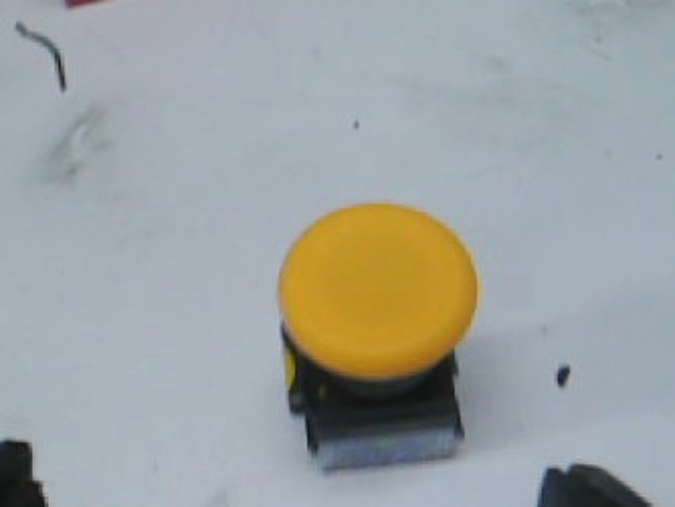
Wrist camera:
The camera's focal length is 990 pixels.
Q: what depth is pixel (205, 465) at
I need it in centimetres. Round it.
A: Approximately 25 cm.
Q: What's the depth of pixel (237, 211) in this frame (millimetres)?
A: 285 mm, roughly.
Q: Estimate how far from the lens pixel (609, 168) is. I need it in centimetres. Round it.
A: The depth is 29 cm.
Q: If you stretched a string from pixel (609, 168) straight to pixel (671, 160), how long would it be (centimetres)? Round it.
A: Looks like 2 cm.
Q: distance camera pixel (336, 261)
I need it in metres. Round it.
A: It's about 0.19 m away.
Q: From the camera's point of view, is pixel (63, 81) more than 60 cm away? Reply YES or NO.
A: NO.
